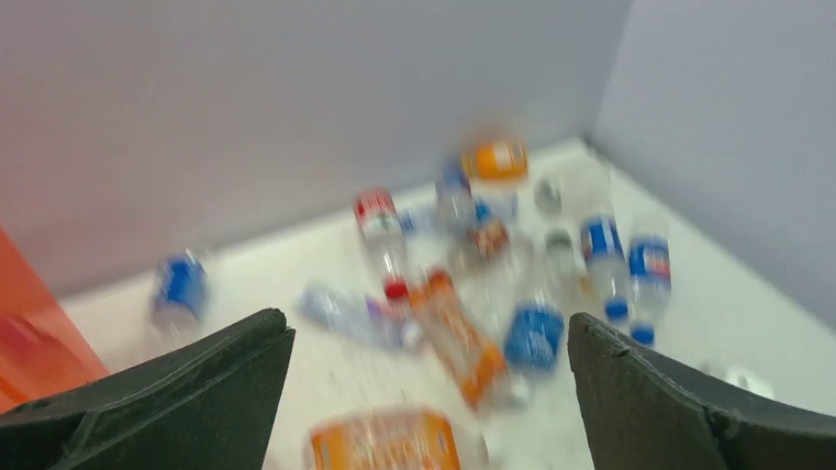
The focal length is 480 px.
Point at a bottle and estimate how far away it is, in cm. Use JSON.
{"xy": [649, 263], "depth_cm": 68.5}
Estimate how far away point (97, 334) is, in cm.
62.0
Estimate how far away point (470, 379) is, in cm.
55.2
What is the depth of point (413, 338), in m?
0.59
